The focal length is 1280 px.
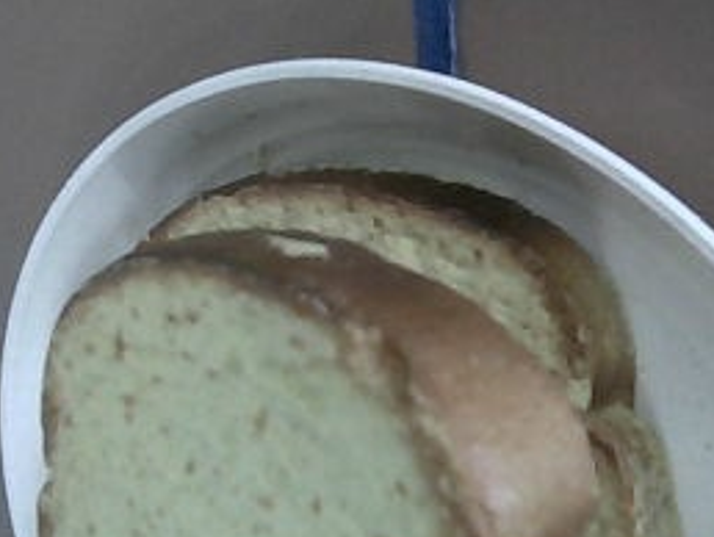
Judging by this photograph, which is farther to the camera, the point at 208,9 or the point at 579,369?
the point at 208,9

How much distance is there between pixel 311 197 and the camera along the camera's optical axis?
8.54 inches

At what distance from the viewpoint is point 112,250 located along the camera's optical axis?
268 mm

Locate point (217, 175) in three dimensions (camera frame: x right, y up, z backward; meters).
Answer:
(-0.028, 0.019, -0.254)

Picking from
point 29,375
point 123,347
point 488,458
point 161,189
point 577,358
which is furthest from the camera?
point 29,375

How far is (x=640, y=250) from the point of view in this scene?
0.718ft

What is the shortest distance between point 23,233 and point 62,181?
0.069 ft

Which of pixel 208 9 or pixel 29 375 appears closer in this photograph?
pixel 208 9

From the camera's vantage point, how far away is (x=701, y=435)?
219 mm

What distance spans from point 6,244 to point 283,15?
10.7 centimetres

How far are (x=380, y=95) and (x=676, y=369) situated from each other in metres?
0.069

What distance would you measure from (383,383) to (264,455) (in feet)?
0.071

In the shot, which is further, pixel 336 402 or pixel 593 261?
pixel 593 261

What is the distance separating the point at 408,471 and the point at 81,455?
5.7cm

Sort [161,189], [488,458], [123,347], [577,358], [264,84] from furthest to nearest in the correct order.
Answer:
[161,189] > [264,84] > [577,358] > [123,347] > [488,458]

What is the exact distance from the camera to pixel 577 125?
220 mm

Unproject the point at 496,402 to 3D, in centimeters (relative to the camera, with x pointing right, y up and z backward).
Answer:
(1.6, -1.6, -15.1)

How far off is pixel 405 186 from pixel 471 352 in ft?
0.228

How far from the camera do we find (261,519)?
0.162m

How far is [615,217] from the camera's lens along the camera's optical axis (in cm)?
22.0

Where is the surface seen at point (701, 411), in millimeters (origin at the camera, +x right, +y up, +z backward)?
(59, -24, -218)

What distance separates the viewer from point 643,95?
21.1cm

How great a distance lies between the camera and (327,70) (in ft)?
0.706
